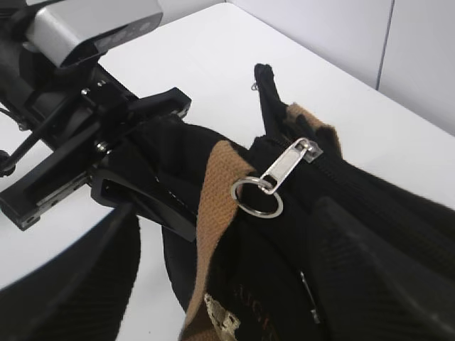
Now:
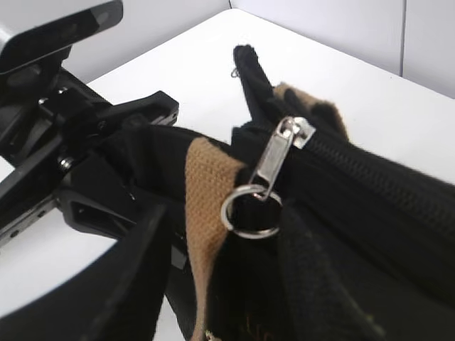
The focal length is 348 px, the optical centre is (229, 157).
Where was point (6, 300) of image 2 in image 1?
[1, 262]
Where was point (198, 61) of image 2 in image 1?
[193, 51]
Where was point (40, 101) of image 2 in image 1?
[84, 92]
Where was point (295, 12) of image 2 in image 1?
[288, 17]
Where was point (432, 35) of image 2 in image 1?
[408, 58]
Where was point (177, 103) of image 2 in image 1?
[190, 100]
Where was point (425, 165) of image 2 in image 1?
[389, 172]
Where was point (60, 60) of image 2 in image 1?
[99, 55]
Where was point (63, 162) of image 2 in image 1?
[99, 145]
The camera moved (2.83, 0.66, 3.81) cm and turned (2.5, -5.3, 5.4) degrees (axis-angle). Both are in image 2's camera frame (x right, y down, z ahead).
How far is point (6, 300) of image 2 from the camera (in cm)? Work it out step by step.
Same point in image 1: (1, 262)
Lens distortion: small
With the camera's turn undone = (1, 262) rotated by (-2.5, 5.3, -5.4) degrees = (52, 292)
Parallax in x = 52 - 6 = 46 px
Pixels from centre = 52 - 229 = -177 px
Depth = (focal length * move right - pixels from centre * move ahead) / parallax = (348 * 2.83 - (-177) * 3.81) / 46 = (984.84 - (-674.37)) / 46 = 1659.21 / 46 = 36.1 cm
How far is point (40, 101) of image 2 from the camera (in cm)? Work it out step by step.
Same point in image 1: (84, 92)
Lens distortion: small
With the camera's turn undone = (84, 92) rotated by (-2.5, 5.3, -5.4) degrees = (117, 121)
Parallax in x = 117 - 40 = 77 px
Pixels from centre = 117 - 229 = -112 px
Depth = (focal length * move right - pixels from centre * move ahead) / parallax = (348 * 2.83 - (-112) * 3.81) / 77 = (984.84 - (-426.72)) / 77 = 1411.56 / 77 = 18.3 cm
